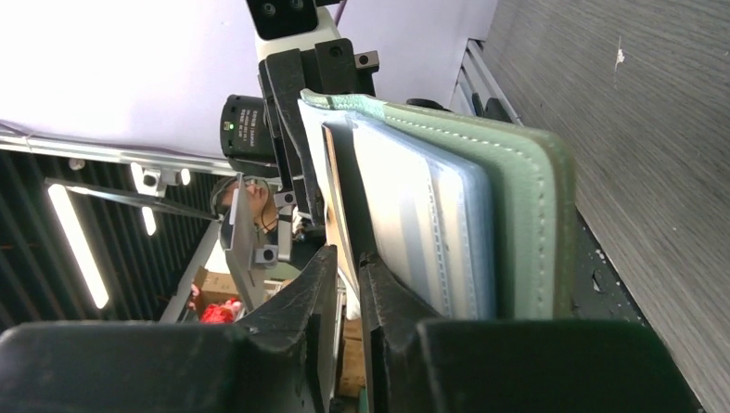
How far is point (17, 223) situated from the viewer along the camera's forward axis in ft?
8.480

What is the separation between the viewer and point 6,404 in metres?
0.029

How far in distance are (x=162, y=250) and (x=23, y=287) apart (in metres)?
1.519

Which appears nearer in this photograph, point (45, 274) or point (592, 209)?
point (592, 209)

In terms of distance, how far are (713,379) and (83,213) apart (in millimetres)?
3716

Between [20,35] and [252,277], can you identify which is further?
[252,277]

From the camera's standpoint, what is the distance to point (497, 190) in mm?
86

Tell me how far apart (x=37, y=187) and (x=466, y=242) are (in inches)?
136.22

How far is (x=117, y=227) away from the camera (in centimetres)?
348.9

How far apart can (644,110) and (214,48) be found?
633 mm

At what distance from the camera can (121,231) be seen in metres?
3.552

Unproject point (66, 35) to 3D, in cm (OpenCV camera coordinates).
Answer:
(-50.2, -28.7, 65.7)

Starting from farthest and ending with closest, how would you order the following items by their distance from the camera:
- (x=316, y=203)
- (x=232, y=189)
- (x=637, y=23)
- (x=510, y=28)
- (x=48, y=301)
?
1. (x=48, y=301)
2. (x=232, y=189)
3. (x=510, y=28)
4. (x=637, y=23)
5. (x=316, y=203)

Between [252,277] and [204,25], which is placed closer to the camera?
[204,25]

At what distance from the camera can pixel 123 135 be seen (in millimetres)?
775

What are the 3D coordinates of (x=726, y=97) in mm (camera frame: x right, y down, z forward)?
(171, -51, 193)

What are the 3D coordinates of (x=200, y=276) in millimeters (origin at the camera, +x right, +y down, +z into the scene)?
(-1682, 713, 4052)

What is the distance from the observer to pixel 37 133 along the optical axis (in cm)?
77.2

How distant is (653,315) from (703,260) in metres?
0.042

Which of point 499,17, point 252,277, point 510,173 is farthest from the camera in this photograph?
point 252,277

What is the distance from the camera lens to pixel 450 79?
0.706 meters

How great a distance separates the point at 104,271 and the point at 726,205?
401.8 cm

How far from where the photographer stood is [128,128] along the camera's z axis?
0.765 m
